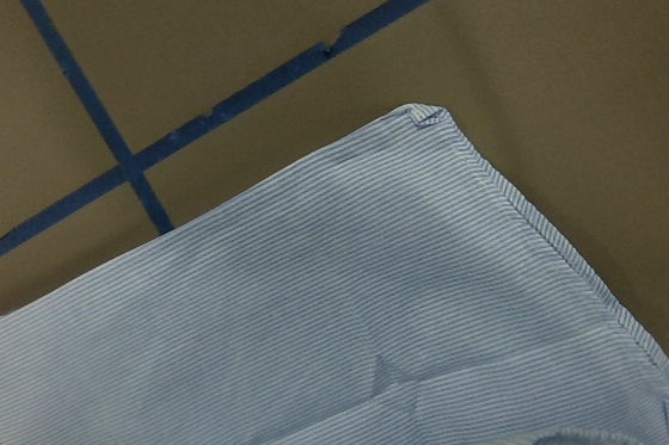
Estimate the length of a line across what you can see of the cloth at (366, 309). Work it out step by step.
True size ≈ 32.0 cm
Endpoints: (16, 311), (623, 308)
Apparent size = √((623 − 16)² + (311 − 308)²) = 607 px
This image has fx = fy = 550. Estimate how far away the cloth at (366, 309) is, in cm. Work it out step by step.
Distance = focal length × true size ÷ apparent size = 550 × 32.0 ÷ 607 = 29.0 cm
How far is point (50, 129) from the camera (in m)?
0.294
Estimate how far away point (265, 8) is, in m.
0.269
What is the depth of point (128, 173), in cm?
29.5
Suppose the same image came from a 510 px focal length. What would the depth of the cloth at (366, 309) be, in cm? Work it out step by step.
Distance = focal length × true size ÷ apparent size = 510 × 32.0 ÷ 607 = 26.9 cm
